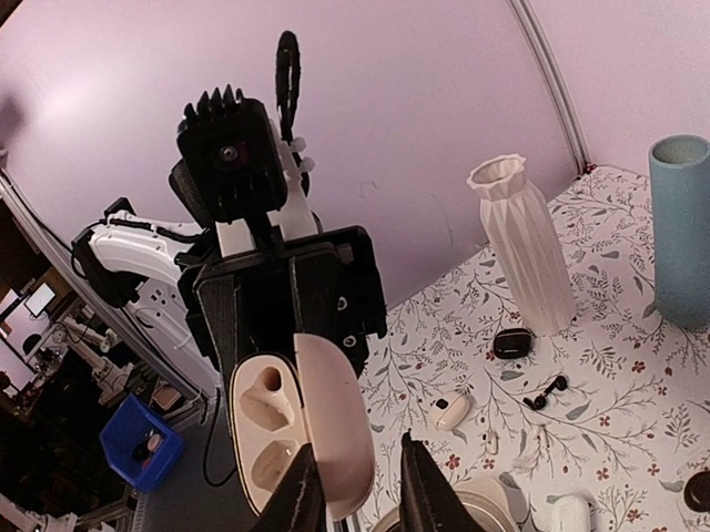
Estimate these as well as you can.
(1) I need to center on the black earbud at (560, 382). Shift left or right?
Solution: right
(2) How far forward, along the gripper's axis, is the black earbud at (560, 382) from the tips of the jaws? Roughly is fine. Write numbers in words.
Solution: nine inches
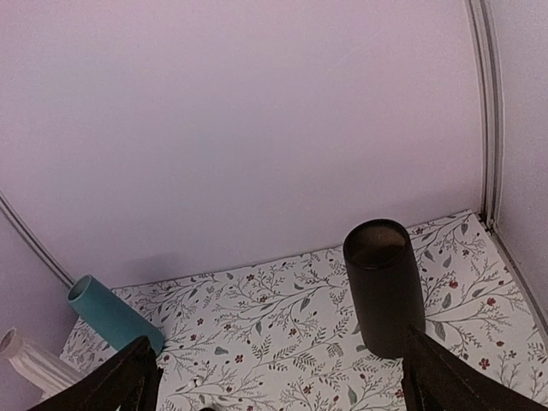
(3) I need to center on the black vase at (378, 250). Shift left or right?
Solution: right
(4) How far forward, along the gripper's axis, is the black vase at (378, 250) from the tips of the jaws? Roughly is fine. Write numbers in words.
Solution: eight inches
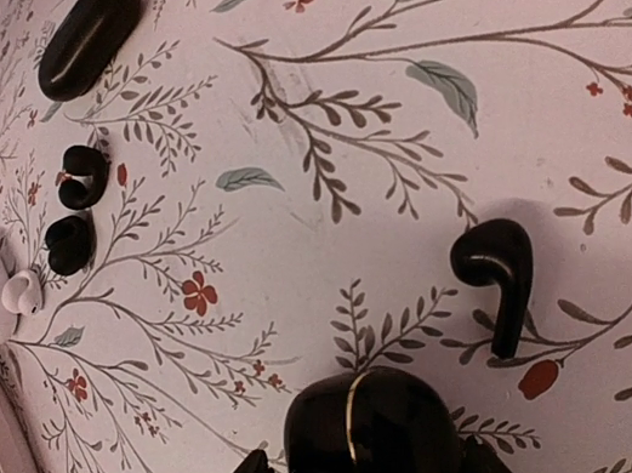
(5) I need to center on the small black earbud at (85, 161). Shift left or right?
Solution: left
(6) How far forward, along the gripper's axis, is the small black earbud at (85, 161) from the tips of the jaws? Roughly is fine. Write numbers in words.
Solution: three inches
